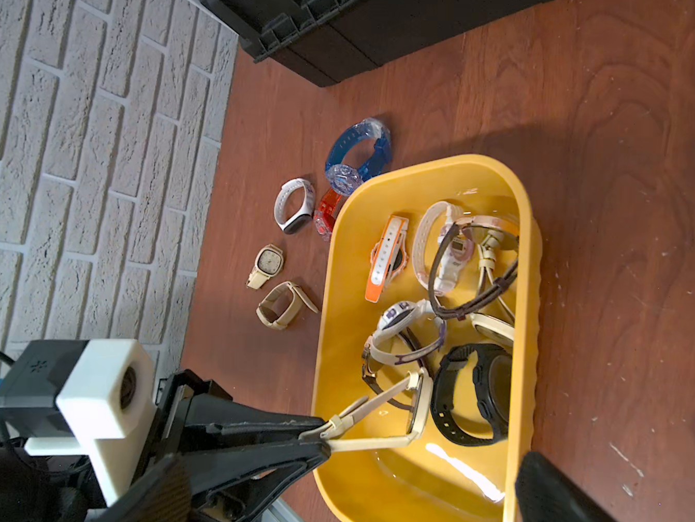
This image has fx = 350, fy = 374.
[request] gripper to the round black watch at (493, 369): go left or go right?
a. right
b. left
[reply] a
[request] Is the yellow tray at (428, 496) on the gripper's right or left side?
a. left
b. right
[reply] b
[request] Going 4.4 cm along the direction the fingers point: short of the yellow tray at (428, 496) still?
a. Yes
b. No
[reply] a
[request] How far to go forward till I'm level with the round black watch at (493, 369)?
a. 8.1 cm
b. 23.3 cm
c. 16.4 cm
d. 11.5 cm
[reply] d
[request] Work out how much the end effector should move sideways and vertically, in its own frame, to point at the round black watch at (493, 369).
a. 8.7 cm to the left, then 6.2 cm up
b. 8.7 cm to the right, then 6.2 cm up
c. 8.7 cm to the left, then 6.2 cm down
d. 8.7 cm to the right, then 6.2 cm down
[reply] d
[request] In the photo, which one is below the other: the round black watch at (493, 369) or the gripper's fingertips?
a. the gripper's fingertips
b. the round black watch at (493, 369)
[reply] a
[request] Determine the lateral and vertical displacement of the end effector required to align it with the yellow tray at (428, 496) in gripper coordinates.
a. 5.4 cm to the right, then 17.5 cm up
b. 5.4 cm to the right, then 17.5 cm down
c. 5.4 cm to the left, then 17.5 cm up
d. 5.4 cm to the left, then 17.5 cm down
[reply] b
